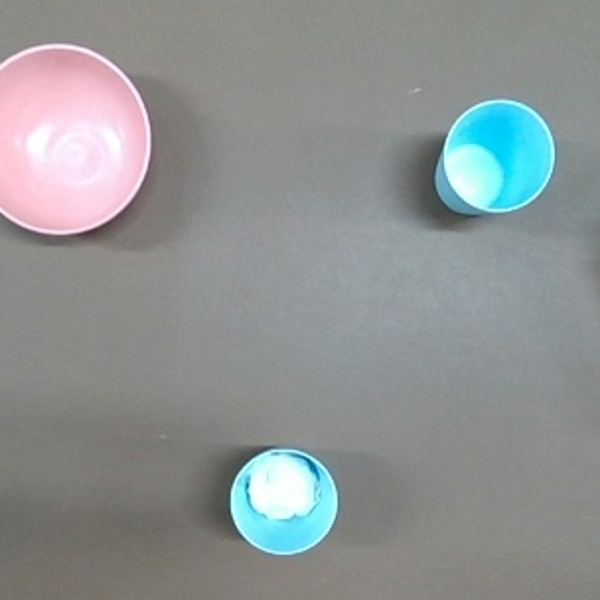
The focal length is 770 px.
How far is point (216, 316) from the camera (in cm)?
61.3
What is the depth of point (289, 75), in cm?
59.3
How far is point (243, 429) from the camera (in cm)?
62.2
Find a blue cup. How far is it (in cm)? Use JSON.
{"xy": [496, 166], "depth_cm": 59.4}
